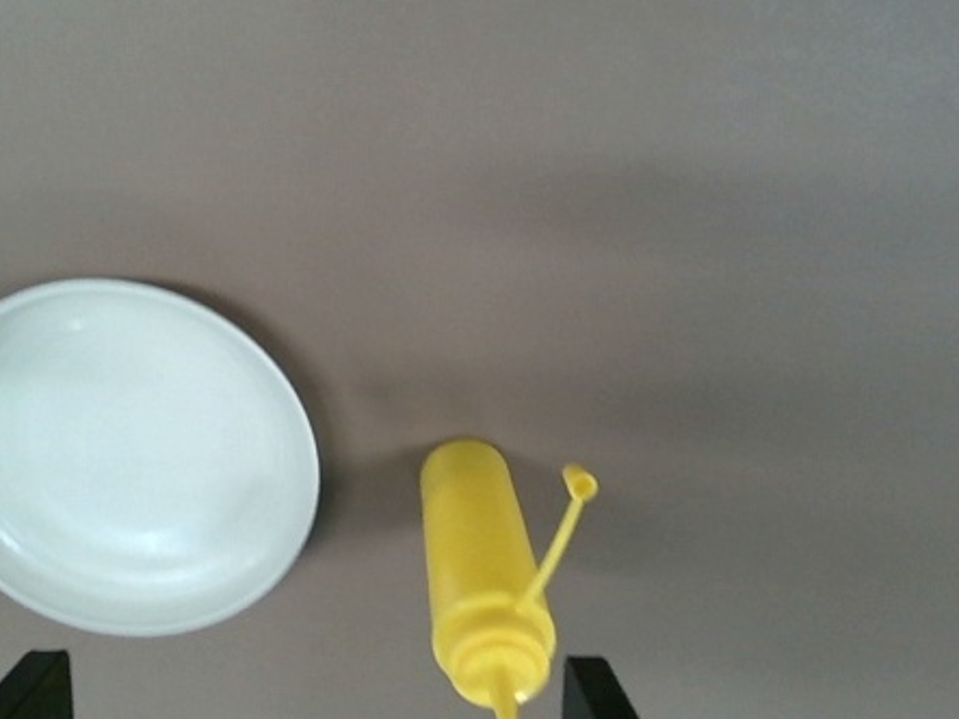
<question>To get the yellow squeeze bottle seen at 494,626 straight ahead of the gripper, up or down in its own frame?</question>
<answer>Down</answer>
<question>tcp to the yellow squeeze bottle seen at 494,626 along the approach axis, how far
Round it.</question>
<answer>0.14 meters</answer>
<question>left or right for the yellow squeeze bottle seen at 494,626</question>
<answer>Right</answer>
